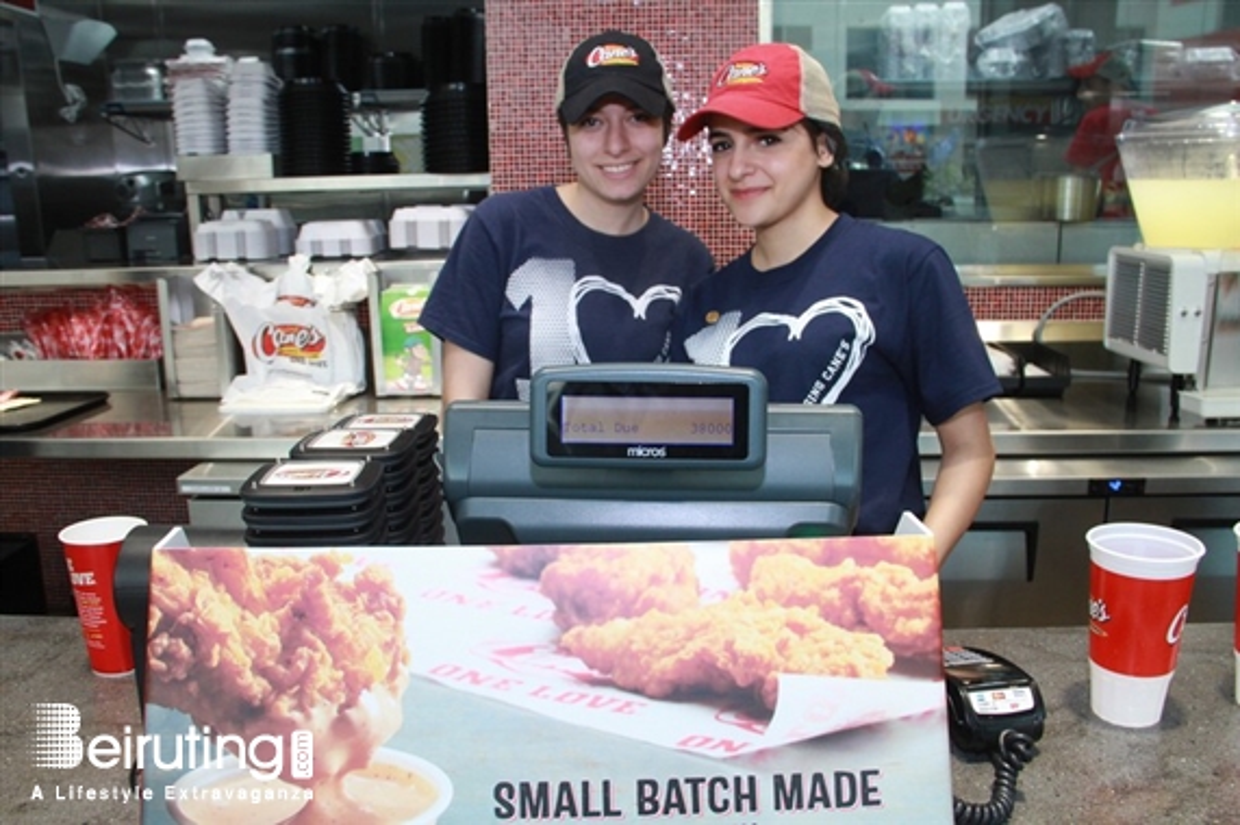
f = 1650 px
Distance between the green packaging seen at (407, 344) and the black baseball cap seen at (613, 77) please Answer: ~4.1 ft
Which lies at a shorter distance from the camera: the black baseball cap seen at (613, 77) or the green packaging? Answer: the black baseball cap
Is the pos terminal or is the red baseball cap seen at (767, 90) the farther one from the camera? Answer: the red baseball cap
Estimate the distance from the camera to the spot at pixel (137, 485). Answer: ~12.0 ft
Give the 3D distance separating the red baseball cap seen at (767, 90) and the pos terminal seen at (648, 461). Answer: ~2.4 ft
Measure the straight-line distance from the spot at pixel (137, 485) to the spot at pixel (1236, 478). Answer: ~7.5 ft
